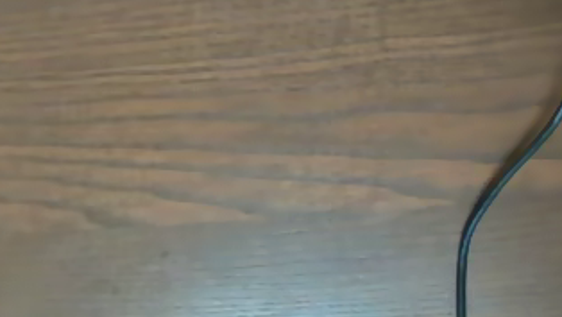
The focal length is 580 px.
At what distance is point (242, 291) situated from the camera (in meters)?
0.324

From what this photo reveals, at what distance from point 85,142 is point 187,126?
0.208 ft

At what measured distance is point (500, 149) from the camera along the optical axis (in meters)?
0.303

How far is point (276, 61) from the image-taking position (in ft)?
1.061

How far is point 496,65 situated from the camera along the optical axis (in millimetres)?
305

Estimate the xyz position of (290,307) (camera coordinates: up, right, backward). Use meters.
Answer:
(-0.082, 0.005, -0.319)

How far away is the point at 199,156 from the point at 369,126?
0.096m

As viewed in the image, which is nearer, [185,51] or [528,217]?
[528,217]

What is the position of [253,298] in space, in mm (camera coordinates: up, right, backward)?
(-78, -16, -323)

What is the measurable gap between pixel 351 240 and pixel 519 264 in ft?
0.286

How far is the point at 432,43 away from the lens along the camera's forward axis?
0.310 metres

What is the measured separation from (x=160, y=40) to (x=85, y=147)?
0.077m

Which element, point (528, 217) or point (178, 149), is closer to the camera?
point (528, 217)

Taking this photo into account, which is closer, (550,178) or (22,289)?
(550,178)

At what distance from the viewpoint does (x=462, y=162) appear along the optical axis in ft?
1.004

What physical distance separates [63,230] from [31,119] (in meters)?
0.070

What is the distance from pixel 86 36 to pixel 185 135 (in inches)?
3.32

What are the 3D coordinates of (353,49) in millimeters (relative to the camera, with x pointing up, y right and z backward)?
(59, 39, -317)

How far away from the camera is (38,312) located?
13.53 inches

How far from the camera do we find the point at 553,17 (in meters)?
0.301

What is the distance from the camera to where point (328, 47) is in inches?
12.56
